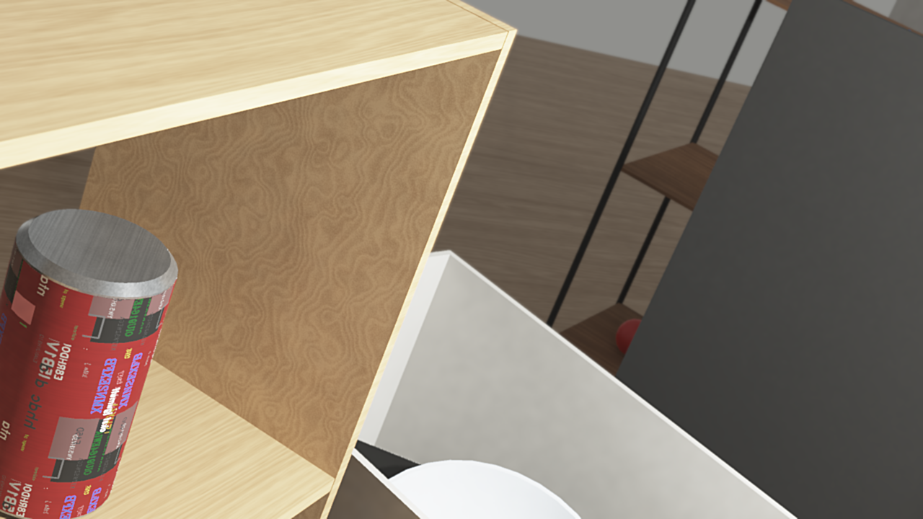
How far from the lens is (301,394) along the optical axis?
708 mm

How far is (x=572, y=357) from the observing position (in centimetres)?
100.8

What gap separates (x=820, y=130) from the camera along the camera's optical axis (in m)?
0.981

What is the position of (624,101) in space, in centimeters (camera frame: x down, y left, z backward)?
(-65.3, -67.4, -589.5)

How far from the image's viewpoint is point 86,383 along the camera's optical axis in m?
0.573

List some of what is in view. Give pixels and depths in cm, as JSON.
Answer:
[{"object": "can", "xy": [75, 356], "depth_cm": 56.6}]

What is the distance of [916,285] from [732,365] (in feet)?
0.478

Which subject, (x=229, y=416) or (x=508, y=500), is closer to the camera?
(x=229, y=416)

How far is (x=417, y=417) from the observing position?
1114 millimetres

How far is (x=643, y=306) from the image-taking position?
4.111m

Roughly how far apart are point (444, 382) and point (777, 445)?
25.4 centimetres

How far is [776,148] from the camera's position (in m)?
0.996

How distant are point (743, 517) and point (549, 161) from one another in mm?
4036

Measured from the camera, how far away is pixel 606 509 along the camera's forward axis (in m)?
1.001

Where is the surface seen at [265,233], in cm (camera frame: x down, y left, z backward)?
(-1.3, 9.6, -69.5)

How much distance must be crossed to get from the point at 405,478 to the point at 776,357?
11.67 inches

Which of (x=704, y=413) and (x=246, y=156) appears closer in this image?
(x=246, y=156)

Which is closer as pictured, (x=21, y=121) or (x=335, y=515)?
(x=21, y=121)
